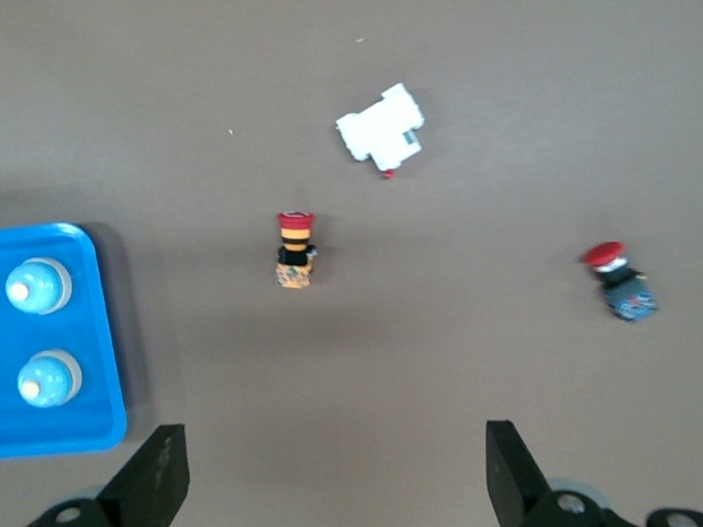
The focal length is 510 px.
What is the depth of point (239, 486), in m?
0.603
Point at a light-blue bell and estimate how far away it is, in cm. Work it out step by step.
Location: (38, 287)
Edge pixels: (38, 258), (38, 313)
Apparent size = 313 - 258 = 55 px
Physical size: about 6.1 cm
Distance from the camera = focal length * physical size / apparent size = 510 * 6.1 / 55 = 56.6 cm
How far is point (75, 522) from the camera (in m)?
0.101
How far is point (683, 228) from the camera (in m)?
0.519
